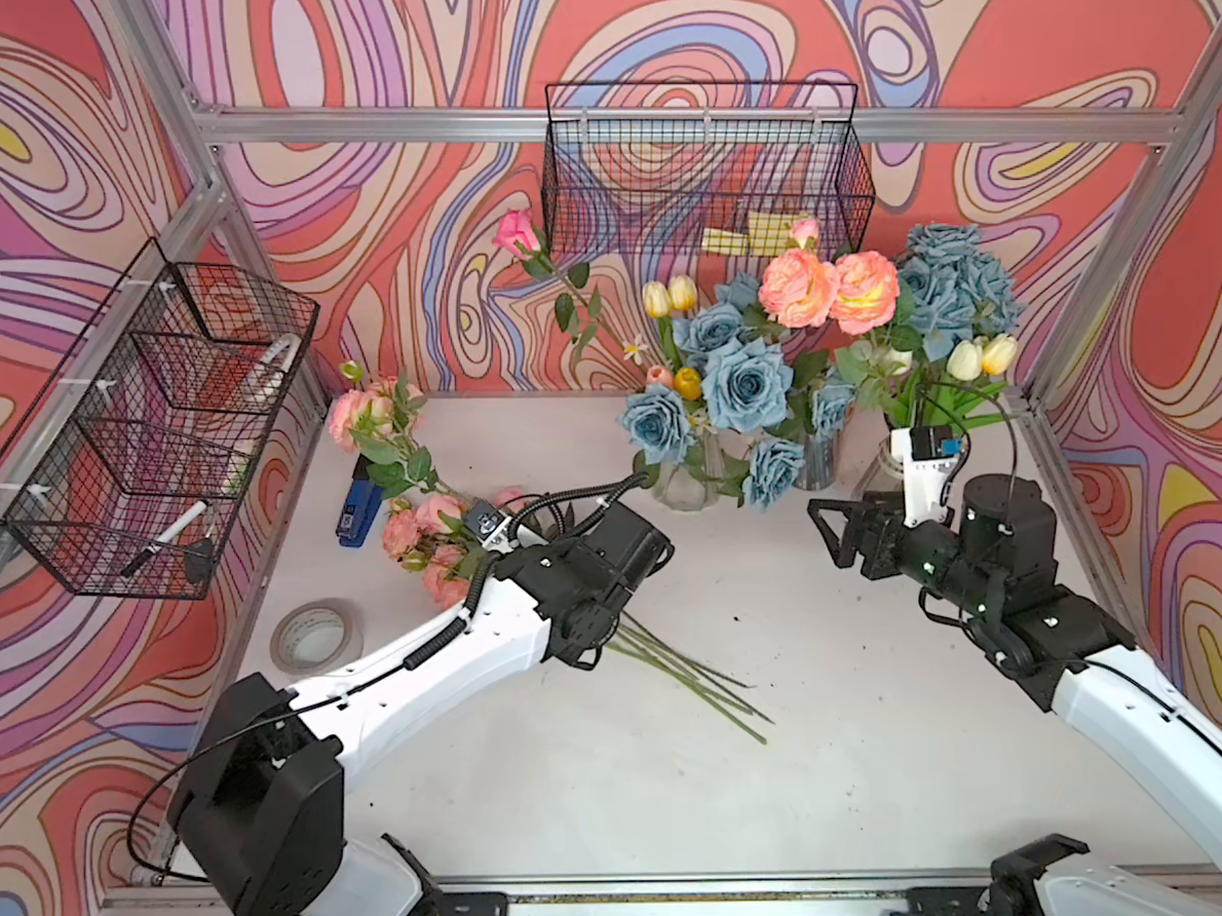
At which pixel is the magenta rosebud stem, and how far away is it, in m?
(518, 233), 0.836 m
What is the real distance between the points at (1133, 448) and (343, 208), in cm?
112.4
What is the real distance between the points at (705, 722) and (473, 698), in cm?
43.7
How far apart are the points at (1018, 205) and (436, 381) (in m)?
0.905
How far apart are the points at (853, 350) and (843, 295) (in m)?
0.085
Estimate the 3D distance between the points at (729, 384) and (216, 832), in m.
0.532
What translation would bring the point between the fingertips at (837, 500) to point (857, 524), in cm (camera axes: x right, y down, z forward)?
-0.6, 1.7, -9.8
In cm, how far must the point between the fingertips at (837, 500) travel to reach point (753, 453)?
10.3
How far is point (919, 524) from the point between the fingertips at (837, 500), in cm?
11.0
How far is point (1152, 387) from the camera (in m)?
1.004
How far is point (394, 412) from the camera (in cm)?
91.9
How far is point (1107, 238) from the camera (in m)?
1.044
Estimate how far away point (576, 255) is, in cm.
108.2
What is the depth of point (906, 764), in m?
0.856
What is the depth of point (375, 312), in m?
1.139
